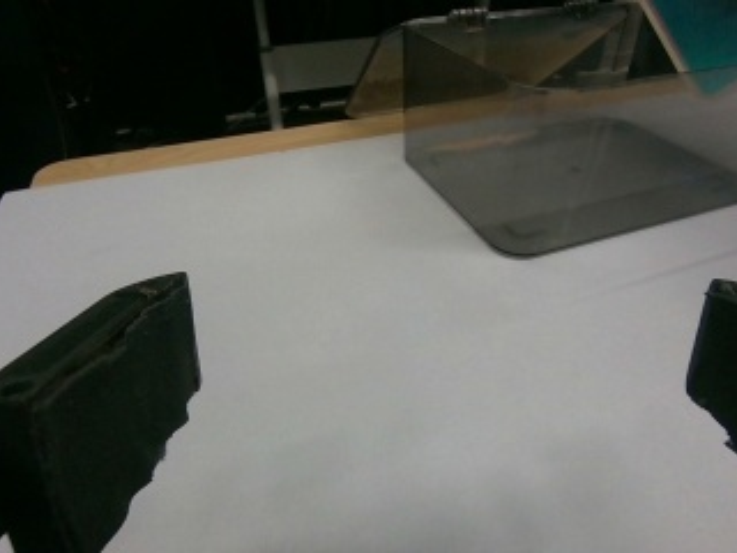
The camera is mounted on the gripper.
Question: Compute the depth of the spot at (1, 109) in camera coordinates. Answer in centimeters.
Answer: Roughly 114.6cm

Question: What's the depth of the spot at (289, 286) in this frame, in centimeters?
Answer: Roughly 27.7cm

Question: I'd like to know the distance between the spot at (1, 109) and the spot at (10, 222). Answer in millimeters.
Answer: Roughly 1046mm

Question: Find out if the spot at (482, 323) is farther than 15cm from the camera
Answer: Yes

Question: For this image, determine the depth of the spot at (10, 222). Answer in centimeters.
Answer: Roughly 33.9cm

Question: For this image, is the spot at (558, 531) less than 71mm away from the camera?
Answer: No

